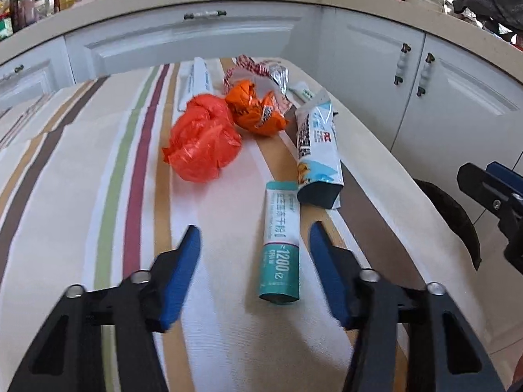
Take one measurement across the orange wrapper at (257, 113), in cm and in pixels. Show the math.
True size: about 5.3 cm
Opposite edges: (241, 81), (268, 136)
Apparent size = sqrt((268 - 241)^2 + (136 - 81)^2) = 61 px
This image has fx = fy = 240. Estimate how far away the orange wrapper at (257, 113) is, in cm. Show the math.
Depth = focal length * true size / apparent size = 240 * 5.3 / 61 = 20.9 cm
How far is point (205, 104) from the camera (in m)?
0.178
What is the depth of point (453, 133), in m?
0.432
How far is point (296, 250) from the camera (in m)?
0.122
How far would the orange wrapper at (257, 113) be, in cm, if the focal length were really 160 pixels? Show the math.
Depth = focal length * true size / apparent size = 160 * 5.3 / 61 = 13.9 cm
